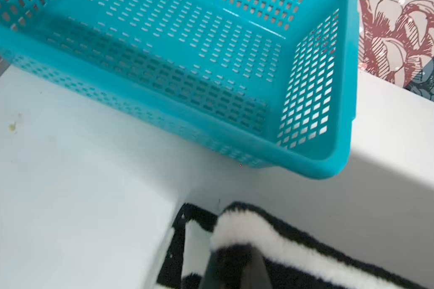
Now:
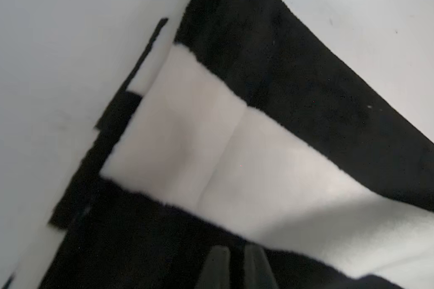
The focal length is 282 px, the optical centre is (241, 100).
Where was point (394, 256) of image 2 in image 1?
out of view
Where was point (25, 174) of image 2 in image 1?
out of view
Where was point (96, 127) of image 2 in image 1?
out of view
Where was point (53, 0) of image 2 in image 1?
out of view
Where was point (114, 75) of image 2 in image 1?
out of view
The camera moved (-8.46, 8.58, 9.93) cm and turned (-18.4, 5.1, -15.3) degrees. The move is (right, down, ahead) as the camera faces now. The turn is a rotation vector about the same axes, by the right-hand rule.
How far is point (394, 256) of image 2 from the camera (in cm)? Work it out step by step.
Same point in image 1: out of view, so can't triangulate
Depth by eye ≈ 17.0 cm
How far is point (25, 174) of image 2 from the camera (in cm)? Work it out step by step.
Same point in image 1: out of view, so can't triangulate
Depth by eye ≈ 11.5 cm
